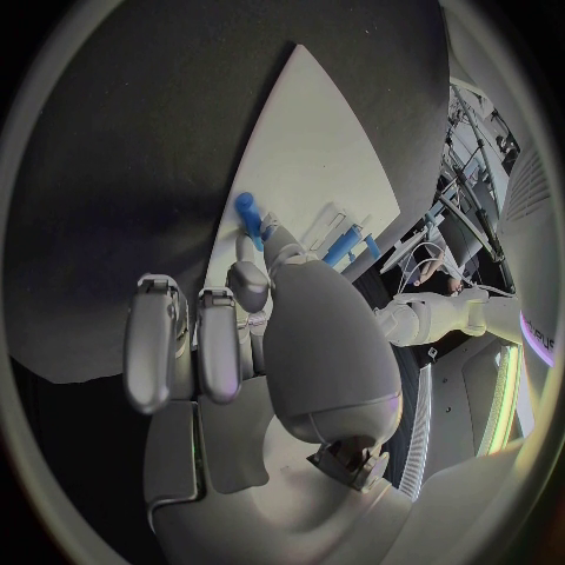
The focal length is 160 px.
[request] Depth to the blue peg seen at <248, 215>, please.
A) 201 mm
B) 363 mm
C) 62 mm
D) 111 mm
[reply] D
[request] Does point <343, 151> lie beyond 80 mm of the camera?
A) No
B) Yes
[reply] B
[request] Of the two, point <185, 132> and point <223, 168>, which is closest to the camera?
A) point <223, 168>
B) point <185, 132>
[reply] B
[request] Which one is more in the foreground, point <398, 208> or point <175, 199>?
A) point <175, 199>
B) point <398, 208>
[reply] A
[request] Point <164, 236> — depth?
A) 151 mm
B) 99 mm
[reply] B
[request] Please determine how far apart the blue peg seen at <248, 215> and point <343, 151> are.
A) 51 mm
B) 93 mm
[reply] B
